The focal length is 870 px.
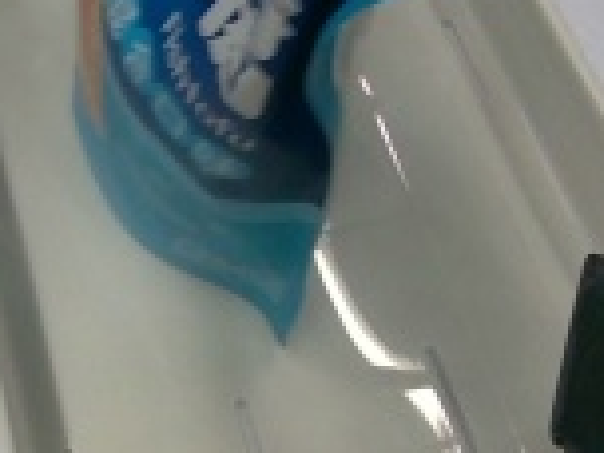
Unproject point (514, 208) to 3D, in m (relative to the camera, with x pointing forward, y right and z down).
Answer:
(0.313, 0.070, -0.006)

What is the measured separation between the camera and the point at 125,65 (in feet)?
0.664

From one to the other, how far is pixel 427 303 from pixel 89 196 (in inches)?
4.60

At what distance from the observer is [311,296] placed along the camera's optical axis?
286mm

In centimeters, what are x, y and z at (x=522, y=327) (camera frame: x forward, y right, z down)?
(29.5, 6.9, 3.3)

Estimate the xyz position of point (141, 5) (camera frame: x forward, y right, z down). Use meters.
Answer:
(0.188, -0.036, -0.048)

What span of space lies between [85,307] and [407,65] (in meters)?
0.148

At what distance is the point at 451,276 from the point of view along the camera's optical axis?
0.979 feet

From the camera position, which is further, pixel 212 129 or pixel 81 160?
pixel 81 160

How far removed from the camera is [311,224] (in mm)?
213

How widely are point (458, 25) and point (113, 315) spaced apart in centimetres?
16.9

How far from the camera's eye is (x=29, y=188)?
283mm

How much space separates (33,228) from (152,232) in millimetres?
45

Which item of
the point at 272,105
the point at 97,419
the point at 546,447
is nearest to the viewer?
the point at 272,105

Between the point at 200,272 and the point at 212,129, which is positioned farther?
the point at 200,272

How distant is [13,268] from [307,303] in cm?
9.6

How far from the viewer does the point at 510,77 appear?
326mm

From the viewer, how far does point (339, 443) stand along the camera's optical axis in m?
0.268

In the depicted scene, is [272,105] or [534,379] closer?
[272,105]

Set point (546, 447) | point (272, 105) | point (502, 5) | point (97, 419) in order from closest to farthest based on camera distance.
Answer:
point (272, 105) < point (97, 419) < point (546, 447) < point (502, 5)

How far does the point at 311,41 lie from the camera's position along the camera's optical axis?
0.165 m

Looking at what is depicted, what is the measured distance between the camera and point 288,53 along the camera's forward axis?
6.57 inches

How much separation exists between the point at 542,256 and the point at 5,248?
0.178 metres
